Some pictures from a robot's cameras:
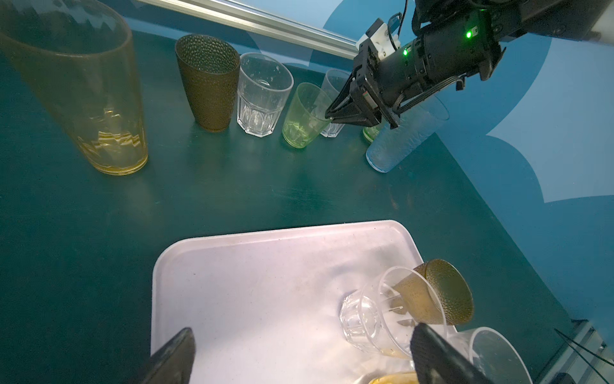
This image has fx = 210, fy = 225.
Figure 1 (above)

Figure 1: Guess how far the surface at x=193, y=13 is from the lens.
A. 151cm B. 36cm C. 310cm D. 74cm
B
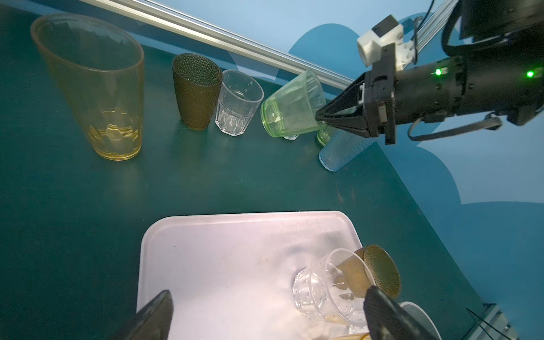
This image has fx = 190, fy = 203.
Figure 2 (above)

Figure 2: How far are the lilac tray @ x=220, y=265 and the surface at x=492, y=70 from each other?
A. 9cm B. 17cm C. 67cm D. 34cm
D
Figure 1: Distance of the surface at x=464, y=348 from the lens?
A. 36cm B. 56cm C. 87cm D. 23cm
D
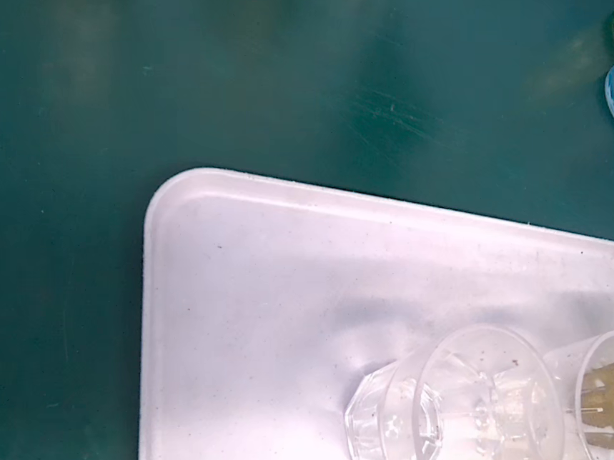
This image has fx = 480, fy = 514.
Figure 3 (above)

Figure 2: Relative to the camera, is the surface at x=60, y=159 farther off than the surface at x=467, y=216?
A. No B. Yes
A
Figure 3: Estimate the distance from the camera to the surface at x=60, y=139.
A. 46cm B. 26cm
B
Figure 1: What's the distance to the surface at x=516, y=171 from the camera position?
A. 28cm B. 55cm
B
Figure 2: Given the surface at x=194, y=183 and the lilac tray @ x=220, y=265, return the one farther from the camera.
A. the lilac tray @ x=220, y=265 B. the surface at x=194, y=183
B
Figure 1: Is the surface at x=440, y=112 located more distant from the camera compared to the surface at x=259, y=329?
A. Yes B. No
A
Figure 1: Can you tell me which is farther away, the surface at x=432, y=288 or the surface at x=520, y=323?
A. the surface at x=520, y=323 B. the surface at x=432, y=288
A
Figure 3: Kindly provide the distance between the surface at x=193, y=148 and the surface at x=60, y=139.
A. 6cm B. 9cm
A
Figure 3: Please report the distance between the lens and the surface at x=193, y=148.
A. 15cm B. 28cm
B
